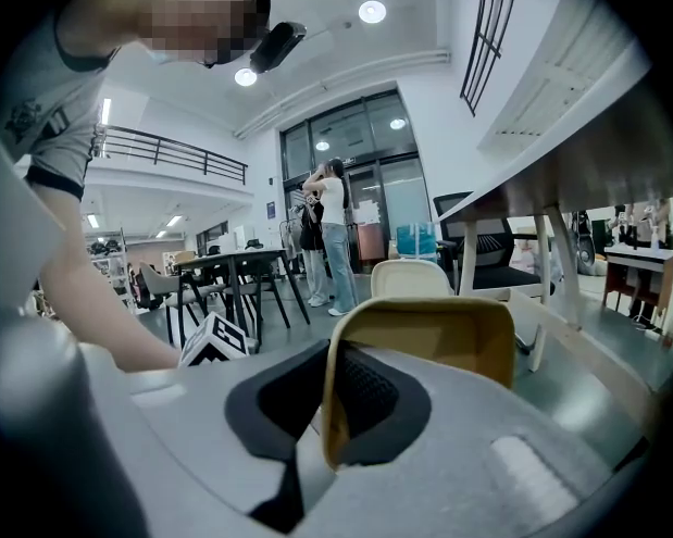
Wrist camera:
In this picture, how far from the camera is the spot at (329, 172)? 5.0 feet.
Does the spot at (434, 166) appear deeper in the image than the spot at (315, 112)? No.
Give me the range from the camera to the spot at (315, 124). 11.2 feet.
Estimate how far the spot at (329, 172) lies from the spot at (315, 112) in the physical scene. 11.4 feet.
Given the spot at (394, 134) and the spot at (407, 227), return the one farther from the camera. The spot at (394, 134).
